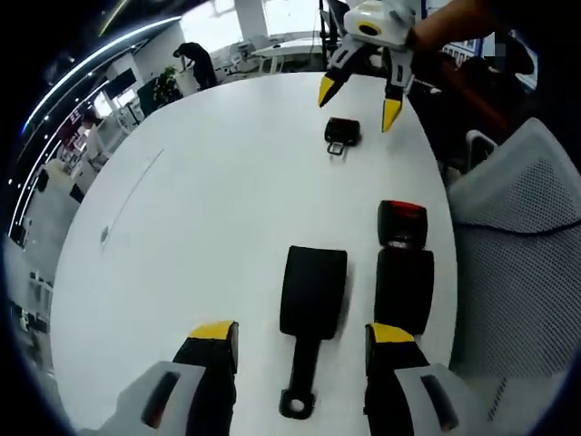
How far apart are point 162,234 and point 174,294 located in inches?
3.65

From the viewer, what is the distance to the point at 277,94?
37.9cm

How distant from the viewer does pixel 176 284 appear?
0.603ft

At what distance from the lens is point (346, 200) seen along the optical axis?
0.691 feet

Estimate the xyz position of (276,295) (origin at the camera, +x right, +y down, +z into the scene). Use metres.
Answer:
(-0.020, 0.060, 0.171)

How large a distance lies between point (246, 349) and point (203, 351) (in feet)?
0.324

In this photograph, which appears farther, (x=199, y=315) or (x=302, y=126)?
(x=302, y=126)

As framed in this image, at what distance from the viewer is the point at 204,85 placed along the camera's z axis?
1.940 meters

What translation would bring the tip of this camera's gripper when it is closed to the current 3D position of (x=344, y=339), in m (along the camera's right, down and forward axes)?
(0.036, 0.036, 0.030)

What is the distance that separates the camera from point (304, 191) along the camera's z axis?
0.223m

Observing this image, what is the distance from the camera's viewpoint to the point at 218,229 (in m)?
0.211

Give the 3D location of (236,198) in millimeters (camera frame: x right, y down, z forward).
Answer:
(-78, -40, 229)

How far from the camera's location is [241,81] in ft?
1.609

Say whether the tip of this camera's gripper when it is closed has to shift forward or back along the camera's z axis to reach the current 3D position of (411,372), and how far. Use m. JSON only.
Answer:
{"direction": "back", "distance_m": 0.064}

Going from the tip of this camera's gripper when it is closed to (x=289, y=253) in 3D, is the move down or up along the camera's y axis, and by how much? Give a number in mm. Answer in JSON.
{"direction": "up", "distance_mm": 40}

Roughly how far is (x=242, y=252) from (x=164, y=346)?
0.150m

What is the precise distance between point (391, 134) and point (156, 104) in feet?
8.410

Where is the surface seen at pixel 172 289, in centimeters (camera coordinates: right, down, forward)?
(-14.7, 6.8, 18.1)

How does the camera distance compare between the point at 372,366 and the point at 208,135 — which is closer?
the point at 372,366

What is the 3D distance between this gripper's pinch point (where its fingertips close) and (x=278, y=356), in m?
0.063

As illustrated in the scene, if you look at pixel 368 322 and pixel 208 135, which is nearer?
pixel 368 322

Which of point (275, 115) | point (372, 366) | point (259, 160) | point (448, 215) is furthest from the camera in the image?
point (275, 115)

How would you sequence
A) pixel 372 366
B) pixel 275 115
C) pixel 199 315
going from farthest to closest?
pixel 275 115, pixel 199 315, pixel 372 366

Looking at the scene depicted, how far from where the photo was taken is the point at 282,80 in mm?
436

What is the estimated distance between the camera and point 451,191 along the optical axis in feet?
0.660

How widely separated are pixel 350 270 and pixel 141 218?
324 millimetres

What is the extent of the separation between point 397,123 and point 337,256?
29.6 cm
